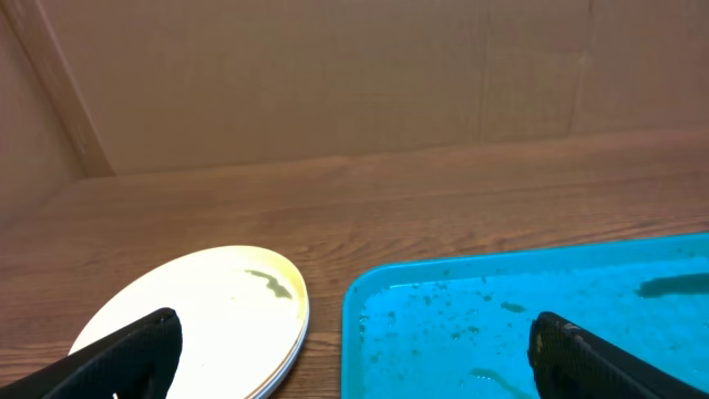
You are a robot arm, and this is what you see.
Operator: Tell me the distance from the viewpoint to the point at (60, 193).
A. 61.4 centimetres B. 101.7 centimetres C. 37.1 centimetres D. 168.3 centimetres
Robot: A
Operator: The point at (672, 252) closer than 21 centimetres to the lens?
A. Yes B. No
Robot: B
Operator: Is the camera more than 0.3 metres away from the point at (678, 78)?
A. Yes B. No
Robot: A
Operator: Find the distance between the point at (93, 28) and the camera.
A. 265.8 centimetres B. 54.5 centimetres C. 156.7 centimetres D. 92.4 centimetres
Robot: B
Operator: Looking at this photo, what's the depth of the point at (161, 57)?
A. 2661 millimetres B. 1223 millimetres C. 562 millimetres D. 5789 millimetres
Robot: C
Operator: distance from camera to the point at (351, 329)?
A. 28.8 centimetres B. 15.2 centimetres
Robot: A
